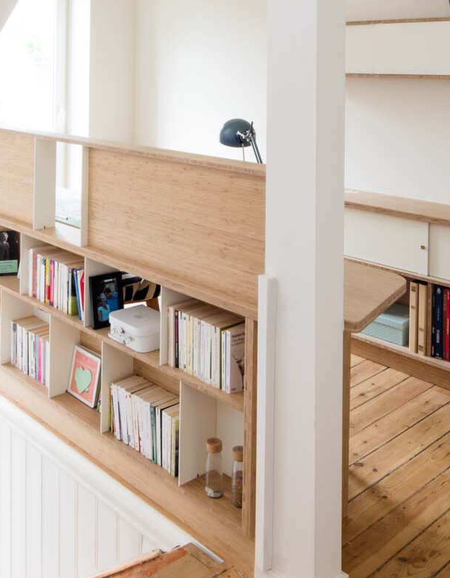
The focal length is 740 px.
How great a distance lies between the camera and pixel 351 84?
3.97m

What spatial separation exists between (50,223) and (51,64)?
7.34 feet

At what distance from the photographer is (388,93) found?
3.86 m

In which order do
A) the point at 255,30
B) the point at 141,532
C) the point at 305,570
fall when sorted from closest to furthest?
1. the point at 305,570
2. the point at 141,532
3. the point at 255,30

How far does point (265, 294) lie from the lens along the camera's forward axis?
194 centimetres

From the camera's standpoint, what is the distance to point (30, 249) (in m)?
3.24

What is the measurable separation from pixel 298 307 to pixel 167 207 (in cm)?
73

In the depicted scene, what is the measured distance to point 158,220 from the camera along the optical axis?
8.22ft

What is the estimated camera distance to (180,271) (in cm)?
246

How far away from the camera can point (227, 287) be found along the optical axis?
7.48 feet

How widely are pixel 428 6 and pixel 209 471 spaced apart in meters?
2.52

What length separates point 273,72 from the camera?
1854mm

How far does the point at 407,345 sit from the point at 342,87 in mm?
1973

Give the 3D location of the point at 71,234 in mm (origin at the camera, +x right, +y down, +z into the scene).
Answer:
(-643, -228, 3053)

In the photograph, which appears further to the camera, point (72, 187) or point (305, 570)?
point (72, 187)

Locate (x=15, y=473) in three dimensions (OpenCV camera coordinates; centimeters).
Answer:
(-95, 81, 340)

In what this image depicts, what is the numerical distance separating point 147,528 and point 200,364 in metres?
0.60

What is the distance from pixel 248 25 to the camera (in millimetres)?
4419

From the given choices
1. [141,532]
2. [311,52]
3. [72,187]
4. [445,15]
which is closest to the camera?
[311,52]

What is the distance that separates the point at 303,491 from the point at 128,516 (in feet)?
2.87

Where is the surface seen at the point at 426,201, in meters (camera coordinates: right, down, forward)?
(1.02, -0.46, 3.84)

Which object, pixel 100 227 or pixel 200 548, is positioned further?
pixel 100 227

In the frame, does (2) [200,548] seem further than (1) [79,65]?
No
